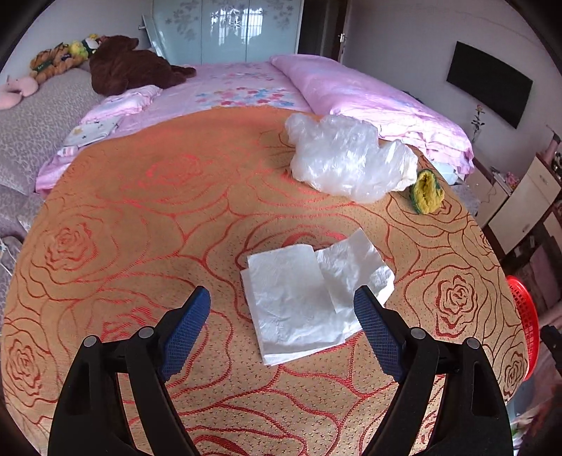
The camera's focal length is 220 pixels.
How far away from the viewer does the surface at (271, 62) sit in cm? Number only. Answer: 150.0
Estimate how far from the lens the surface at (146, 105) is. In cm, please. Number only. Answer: 73.7
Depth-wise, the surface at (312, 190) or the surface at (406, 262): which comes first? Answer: surface at (406, 262)
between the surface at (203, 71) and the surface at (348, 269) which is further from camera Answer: surface at (203, 71)
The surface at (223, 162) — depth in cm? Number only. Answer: 21.8
